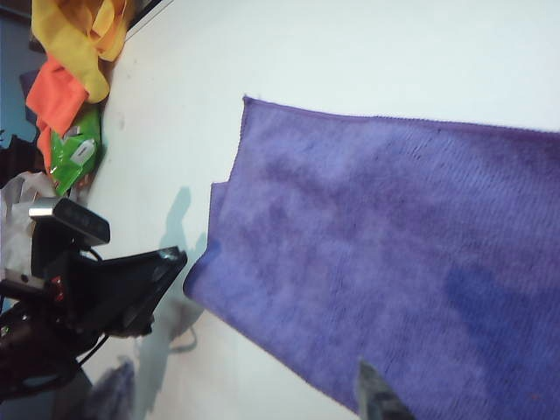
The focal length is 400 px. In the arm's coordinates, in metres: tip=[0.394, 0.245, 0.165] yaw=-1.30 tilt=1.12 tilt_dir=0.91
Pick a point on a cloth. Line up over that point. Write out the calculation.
Cloth: pixel (394, 242)
Where the gripper would land: (490, 346)
Offset right in the picture ≈ -0.045 m
Offset up in the picture ≈ 0.049 m
Picture right, in the arm's axes = (cos(yaw), sin(yaw)) = (cos(-1.30), sin(-1.30)) = (0.267, -0.964)
Picture up, in the arm's axes = (-sin(yaw), cos(yaw)) = (0.964, 0.267)
Move = offset right × picture right + offset up × picture up = -0.045 × (0.267, -0.964) + 0.049 × (0.964, 0.267) = (0.035, 0.056) m
New position = tip + move = (0.394, 0.245) + (0.035, 0.056) = (0.429, 0.301) m
Distance to move = √(0.035² + 0.056²) = 0.066 m
Lined up before the move (within 0.02 m)? 0.066 ≥ 0.02, so no
